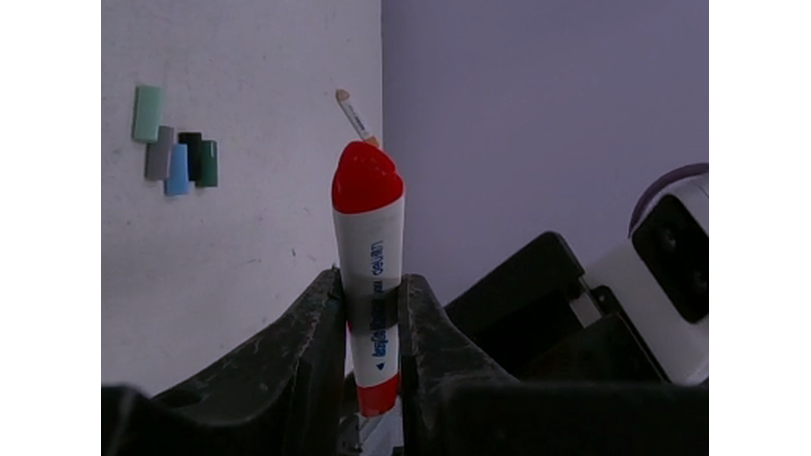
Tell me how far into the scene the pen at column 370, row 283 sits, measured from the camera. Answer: 13.2 centimetres
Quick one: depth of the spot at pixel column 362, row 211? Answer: 12.0 centimetres
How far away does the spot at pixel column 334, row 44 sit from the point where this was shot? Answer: 61.8 centimetres
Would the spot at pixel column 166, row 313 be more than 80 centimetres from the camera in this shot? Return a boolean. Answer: false
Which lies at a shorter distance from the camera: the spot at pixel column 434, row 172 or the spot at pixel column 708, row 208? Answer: the spot at pixel column 708, row 208
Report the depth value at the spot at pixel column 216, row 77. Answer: 41.4 centimetres
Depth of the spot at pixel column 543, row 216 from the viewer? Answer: 80.4 centimetres
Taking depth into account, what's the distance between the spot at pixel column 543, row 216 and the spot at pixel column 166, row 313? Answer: 54.5 centimetres
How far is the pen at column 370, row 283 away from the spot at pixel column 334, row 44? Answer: 52.8 centimetres
